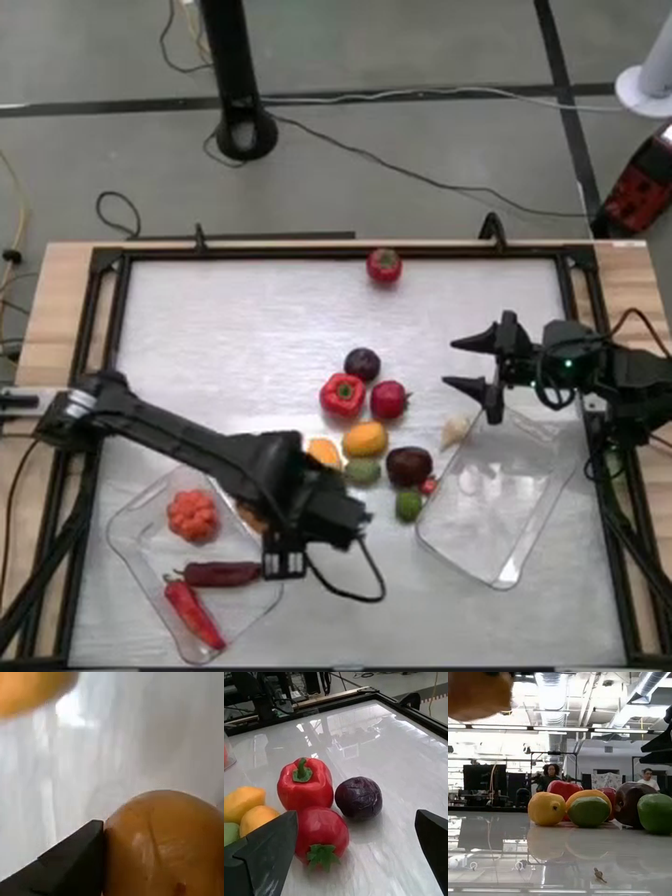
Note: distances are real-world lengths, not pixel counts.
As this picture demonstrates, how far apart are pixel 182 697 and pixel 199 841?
180mm

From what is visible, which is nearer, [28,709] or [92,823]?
[92,823]

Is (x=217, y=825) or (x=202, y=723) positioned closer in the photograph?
(x=217, y=825)

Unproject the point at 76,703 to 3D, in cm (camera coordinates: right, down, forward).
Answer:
(-2.8, -6.5, 25.4)

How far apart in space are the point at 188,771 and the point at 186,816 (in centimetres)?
17.9

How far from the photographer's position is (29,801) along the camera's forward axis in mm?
289

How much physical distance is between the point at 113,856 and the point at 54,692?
164 millimetres

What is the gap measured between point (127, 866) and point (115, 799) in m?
0.189

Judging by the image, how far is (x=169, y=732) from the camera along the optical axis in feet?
0.831

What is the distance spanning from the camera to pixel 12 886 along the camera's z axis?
64 mm

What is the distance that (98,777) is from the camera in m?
0.274

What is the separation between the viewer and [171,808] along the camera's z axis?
0.306 ft

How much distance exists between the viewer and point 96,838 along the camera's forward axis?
0.296 feet

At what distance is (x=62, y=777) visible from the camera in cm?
27.8

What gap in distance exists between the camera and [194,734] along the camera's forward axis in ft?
0.825

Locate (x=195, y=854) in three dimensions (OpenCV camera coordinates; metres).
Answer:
(0.024, 0.020, 0.086)

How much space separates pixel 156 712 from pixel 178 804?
16.8 centimetres

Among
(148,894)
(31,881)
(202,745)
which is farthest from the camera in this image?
(202,745)

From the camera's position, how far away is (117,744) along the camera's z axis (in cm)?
26.2

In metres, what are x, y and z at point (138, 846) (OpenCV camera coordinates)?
(0.008, 0.018, 0.090)

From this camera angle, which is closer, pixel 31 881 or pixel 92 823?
pixel 31 881

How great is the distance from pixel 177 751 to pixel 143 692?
0.055 metres

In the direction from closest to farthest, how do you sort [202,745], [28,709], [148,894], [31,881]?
[31,881] < [148,894] < [28,709] < [202,745]
